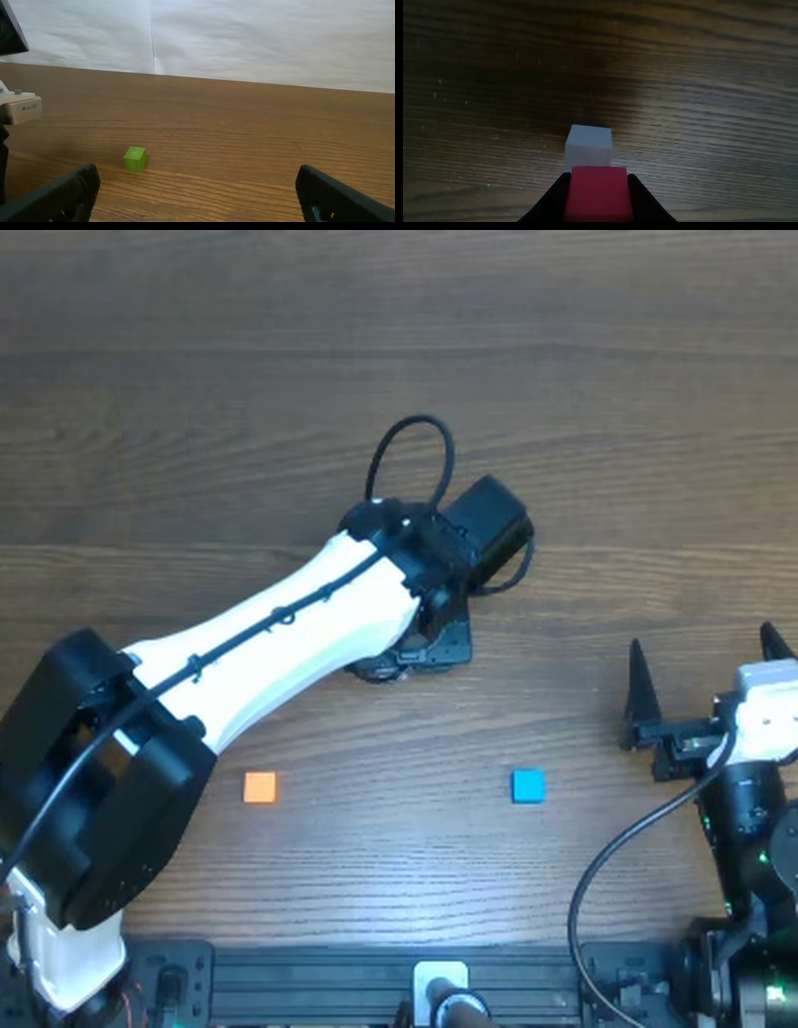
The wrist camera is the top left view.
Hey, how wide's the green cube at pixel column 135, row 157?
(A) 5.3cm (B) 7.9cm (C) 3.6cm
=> (C)
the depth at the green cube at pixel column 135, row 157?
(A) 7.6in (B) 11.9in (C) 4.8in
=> (B)
